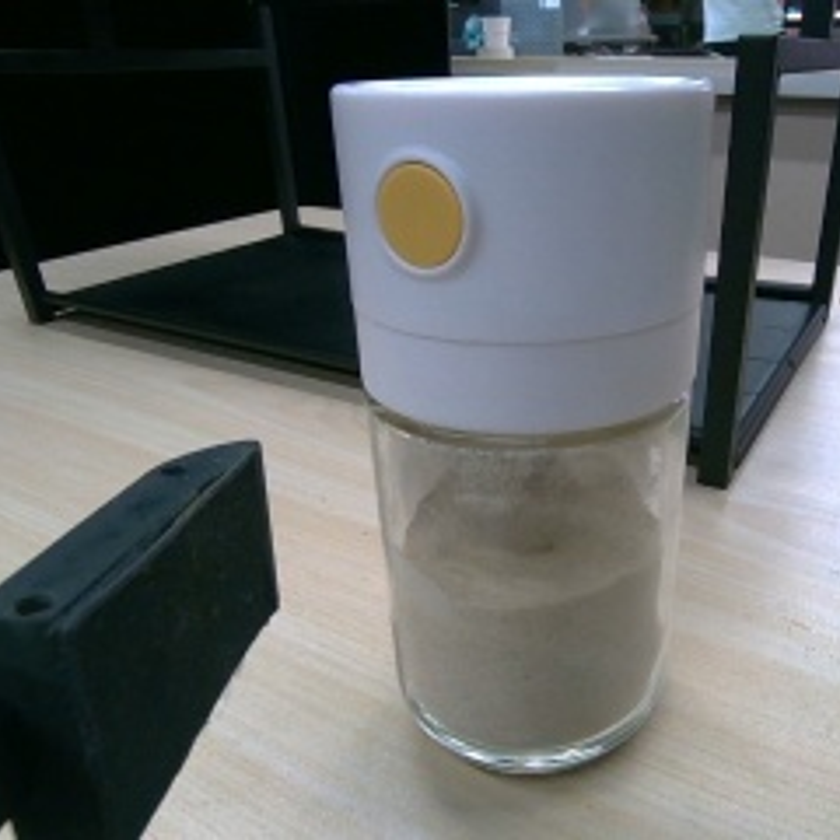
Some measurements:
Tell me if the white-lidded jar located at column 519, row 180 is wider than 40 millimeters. Yes.
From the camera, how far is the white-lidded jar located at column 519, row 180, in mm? Around 96 millimeters.
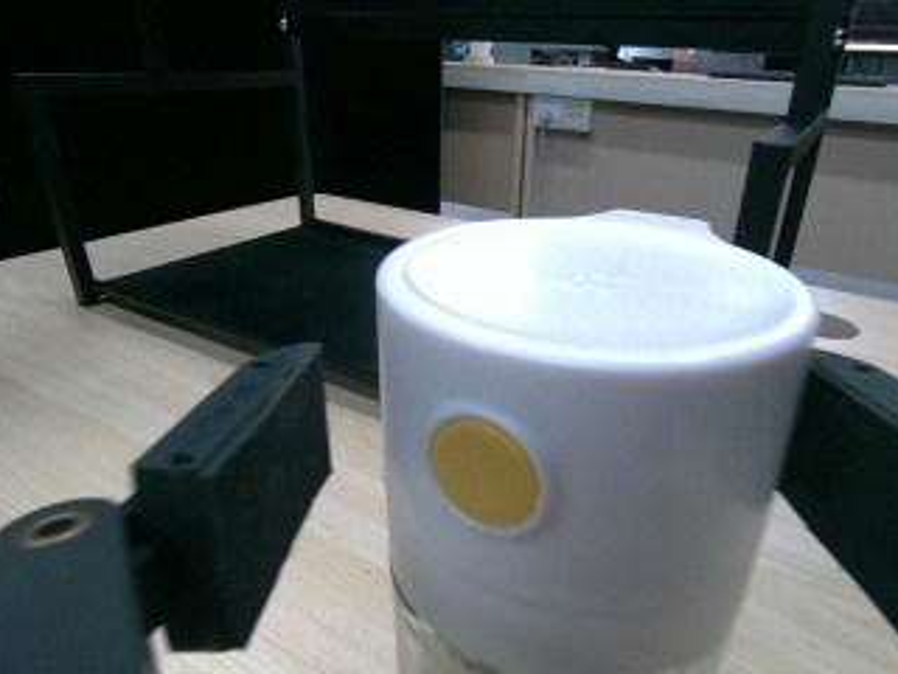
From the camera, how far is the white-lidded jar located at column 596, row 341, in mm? Around 63 millimeters.
